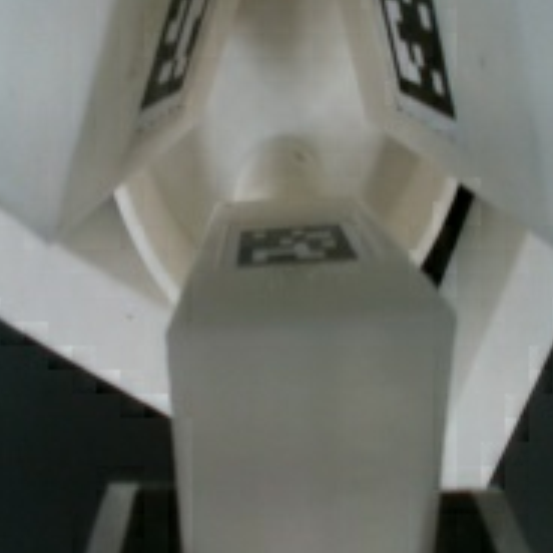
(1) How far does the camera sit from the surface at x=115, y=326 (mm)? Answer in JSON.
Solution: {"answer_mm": 140}
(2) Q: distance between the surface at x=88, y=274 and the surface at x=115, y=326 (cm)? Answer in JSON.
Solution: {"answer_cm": 1.1}
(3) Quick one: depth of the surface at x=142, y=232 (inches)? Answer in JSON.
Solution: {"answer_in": 5.5}
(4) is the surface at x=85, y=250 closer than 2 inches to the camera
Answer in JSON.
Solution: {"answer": false}
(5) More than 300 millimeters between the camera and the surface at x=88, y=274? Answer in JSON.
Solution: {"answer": false}
